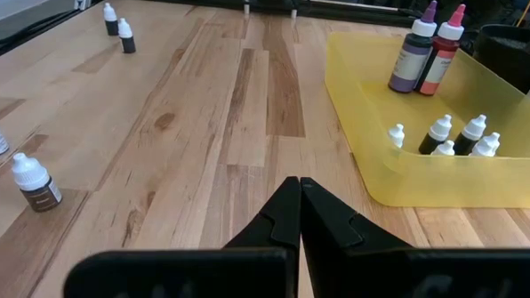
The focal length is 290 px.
what's the side-to-side gap from the fingers to the yellow tray near <410, 179>
Answer:
4.0 inches right.
what's the forward distance to the small white-capped bottle near <33, 179> from the fingertips along the gripper's pointing direction
Answer:
3.3 inches.
Left or right: where is the small white-capped bottle near <33, 179> relative to the jaws?
Answer:
Left.
What is the forward (approach-axis) distance from the jaw tips to the yellow tray near <410, 179>?
Answer:
4.2 inches.
